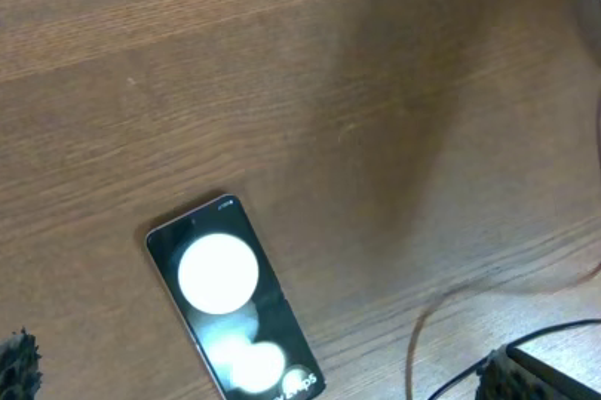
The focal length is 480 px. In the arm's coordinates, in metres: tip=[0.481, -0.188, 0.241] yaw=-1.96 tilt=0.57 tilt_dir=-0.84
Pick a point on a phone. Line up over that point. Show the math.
Phone: pixel (204, 248)
Spot straight below the gripper: (171, 266)
Gap right in the image ≈ 0.022 m
Gap up in the image ≈ 0.013 m
Image right, in the arm's axes = (cos(yaw), sin(yaw)) = (cos(-1.96), sin(-1.96)) = (-0.379, -0.925)
Image up, in the arm's axes = (-sin(yaw), cos(yaw)) = (0.925, -0.379)
Move = gap right × image right + gap up × image up = 0.022 × (-0.379, -0.925) + 0.013 × (0.925, -0.379) = (0.004, -0.025) m
New position = tip + move = (0.481, -0.188) + (0.004, -0.025) = (0.485, -0.213) m
Distance to move = √(0.004² + (-0.025)²) = 0.025 m
Already lined up (within 0.02 m)? 0.025 ≥ 0.02, so no
